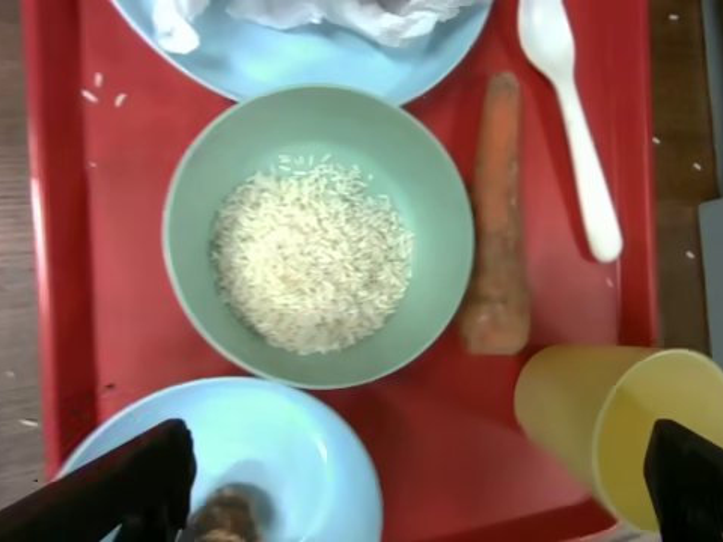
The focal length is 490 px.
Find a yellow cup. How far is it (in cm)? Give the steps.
Pixel: (634, 422)
Edge pixels: (573, 473), (688, 349)
Apparent size = sqrt((688 - 573)^2 + (473 - 349)^2) = 169 px
True size: about 6.9 cm
Distance = focal length * true size / apparent size = 490 * 6.9 / 169 = 20.0 cm
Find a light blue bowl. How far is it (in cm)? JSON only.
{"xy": [288, 450], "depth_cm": 22.5}
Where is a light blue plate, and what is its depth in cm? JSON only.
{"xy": [303, 68], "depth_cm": 23.0}
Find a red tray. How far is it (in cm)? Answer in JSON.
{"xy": [61, 226], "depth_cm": 19.6}
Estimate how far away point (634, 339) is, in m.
0.28
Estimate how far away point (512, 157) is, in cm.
24.6
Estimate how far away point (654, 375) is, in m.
0.21
